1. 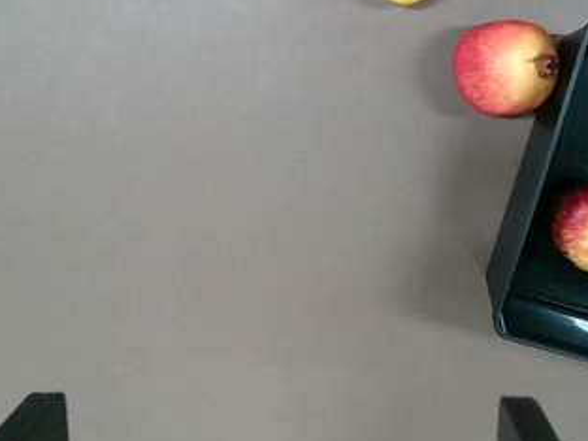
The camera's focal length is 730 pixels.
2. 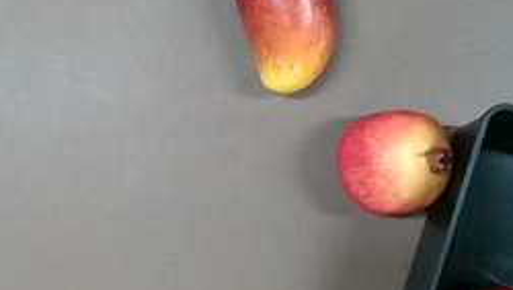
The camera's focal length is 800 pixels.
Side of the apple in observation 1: right.
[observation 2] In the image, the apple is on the right.
